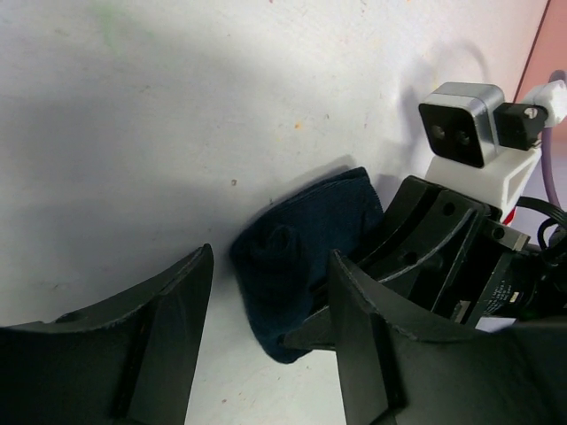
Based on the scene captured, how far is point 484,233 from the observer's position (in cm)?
18.2

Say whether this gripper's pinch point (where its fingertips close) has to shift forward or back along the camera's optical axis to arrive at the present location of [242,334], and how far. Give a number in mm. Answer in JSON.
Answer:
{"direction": "forward", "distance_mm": 38}

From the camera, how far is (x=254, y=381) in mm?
208

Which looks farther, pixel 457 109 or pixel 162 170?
pixel 457 109

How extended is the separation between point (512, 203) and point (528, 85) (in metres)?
0.275

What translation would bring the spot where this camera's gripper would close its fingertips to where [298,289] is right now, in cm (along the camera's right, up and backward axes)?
(1.4, -1.9, -2.1)

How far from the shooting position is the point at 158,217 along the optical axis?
0.434ft

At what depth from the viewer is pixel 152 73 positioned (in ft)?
0.376

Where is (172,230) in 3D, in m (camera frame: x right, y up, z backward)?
(-0.044, -0.006, -0.138)

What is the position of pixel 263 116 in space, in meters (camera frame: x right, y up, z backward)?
(-0.008, 0.043, -0.152)

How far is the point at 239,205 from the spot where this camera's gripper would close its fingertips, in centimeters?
2.7

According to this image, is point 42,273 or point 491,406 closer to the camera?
point 491,406

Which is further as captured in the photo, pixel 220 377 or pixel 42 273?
pixel 220 377

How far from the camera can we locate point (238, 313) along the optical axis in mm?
180

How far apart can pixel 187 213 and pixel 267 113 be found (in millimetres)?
56

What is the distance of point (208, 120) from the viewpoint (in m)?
0.134

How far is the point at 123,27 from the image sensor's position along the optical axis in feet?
0.343

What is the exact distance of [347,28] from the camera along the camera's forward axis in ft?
0.562

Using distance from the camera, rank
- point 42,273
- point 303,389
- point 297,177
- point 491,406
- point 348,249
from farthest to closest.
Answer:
point 303,389 → point 348,249 → point 297,177 → point 42,273 → point 491,406

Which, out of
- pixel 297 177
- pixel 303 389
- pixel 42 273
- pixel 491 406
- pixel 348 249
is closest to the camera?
pixel 491 406

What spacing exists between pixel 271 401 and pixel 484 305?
0.144m

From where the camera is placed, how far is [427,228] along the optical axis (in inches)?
7.32

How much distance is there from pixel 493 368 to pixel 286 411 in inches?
9.58

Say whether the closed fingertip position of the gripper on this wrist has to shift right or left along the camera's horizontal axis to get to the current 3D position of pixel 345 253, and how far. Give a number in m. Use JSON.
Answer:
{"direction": "right", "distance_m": 0.043}

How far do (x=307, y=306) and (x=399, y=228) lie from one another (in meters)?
0.070

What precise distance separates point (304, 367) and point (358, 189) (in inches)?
5.30

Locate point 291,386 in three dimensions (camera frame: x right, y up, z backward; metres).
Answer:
(0.006, -0.119, -0.239)
